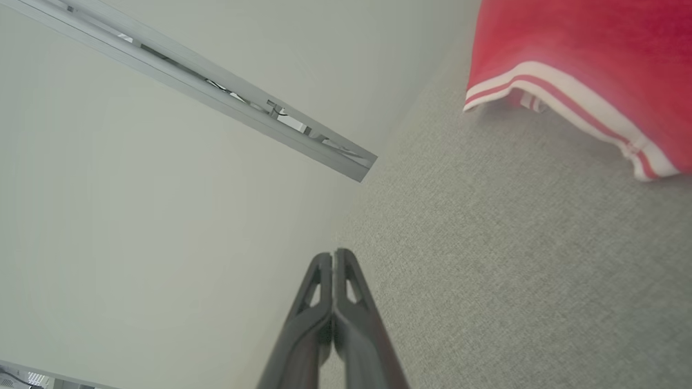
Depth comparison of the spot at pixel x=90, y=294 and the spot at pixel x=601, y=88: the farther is the spot at pixel x=90, y=294.
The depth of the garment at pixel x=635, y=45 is 16 centimeters.
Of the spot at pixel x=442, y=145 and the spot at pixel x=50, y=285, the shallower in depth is the spot at pixel x=442, y=145.
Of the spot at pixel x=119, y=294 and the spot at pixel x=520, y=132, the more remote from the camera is the spot at pixel x=119, y=294.
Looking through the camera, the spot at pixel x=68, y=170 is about 67 centimeters away.
